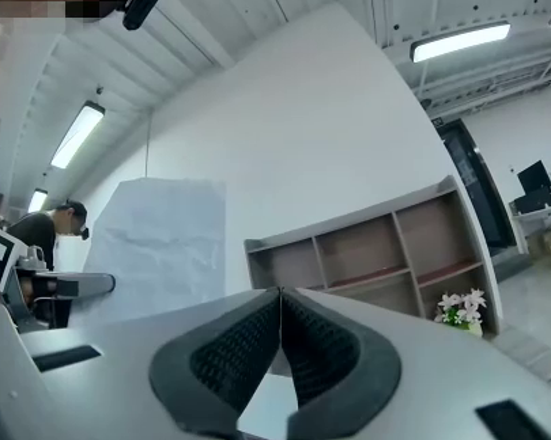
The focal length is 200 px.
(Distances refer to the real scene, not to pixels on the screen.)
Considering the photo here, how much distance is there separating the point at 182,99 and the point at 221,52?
1.918 feet

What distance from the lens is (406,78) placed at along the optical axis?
177.8 centimetres

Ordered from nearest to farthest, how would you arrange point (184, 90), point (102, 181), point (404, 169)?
point (404, 169), point (184, 90), point (102, 181)

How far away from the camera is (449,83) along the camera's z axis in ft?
6.11

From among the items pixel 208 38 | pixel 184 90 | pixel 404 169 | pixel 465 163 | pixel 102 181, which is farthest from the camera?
pixel 465 163

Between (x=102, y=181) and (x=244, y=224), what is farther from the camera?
(x=102, y=181)

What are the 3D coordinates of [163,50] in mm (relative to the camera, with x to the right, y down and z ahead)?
(-949, -1357, 1233)

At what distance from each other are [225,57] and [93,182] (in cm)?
251.8

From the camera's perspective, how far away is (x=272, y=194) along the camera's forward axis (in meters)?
1.05

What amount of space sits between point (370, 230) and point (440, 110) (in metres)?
3.28

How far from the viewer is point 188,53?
1317 mm

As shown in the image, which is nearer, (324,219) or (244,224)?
(324,219)

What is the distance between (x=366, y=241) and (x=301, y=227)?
30.1cm

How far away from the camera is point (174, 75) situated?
58.95 inches

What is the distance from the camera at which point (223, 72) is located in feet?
4.50

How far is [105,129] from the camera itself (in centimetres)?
184.8

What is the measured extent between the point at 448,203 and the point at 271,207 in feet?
2.64

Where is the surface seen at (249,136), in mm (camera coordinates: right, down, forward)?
(-160, -501, 1163)

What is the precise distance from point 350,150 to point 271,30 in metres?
1.29

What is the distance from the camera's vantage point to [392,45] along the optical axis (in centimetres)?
142.4

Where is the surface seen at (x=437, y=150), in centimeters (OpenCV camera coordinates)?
(71.0, -28.8, 71.4)

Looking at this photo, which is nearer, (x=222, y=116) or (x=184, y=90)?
(x=222, y=116)

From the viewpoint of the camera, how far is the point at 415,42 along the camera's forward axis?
1.05 metres
